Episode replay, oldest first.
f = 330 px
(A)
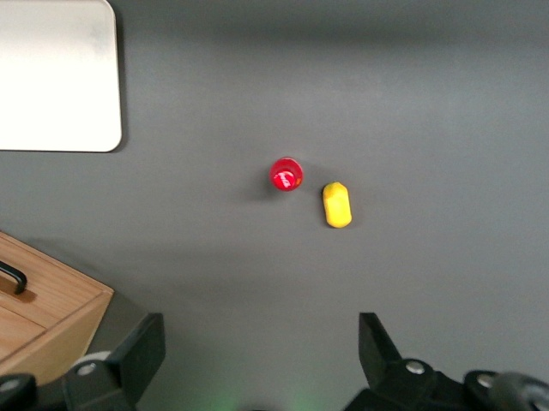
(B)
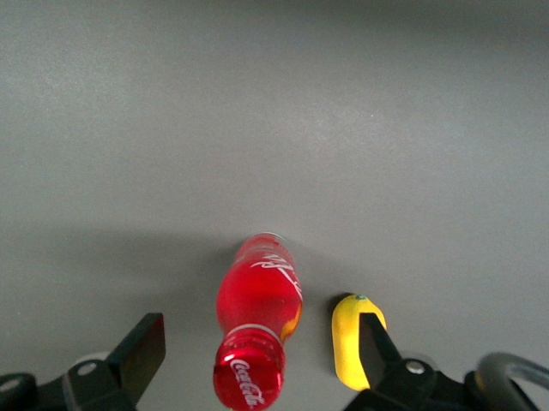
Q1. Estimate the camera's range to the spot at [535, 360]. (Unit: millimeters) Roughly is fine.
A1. About 317 millimeters.

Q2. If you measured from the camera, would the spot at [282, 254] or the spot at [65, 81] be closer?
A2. The spot at [282, 254].

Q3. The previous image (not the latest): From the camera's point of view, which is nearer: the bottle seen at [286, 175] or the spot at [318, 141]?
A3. The bottle seen at [286, 175].

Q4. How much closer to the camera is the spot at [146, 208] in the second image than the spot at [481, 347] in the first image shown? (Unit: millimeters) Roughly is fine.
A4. 360 millimeters.

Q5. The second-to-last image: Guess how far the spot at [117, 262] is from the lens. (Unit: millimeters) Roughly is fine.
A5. About 652 millimeters.

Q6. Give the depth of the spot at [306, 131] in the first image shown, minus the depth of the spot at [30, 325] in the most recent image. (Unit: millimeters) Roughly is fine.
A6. 295 millimeters.

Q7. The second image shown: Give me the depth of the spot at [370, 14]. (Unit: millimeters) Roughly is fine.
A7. About 287 millimeters.

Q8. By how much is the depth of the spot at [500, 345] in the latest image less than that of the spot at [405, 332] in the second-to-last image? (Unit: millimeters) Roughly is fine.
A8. 342 millimeters.

